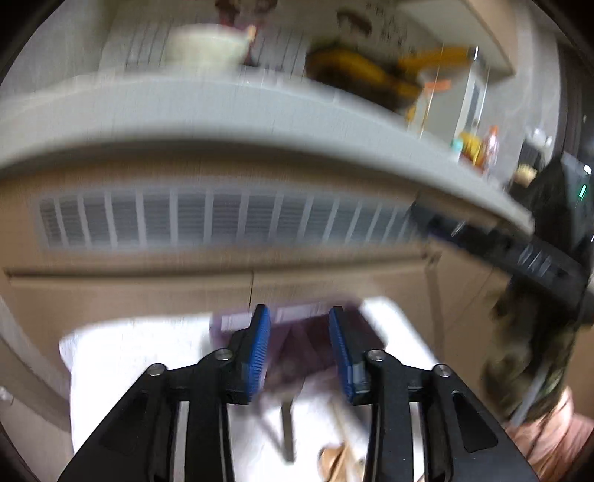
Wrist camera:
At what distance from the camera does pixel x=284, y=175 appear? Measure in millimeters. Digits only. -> 230
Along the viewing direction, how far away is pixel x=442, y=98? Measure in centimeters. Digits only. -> 73.6
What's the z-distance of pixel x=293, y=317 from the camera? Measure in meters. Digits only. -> 0.248
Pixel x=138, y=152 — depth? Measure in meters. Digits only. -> 0.158
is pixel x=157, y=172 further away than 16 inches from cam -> no
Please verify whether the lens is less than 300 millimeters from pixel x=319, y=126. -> yes
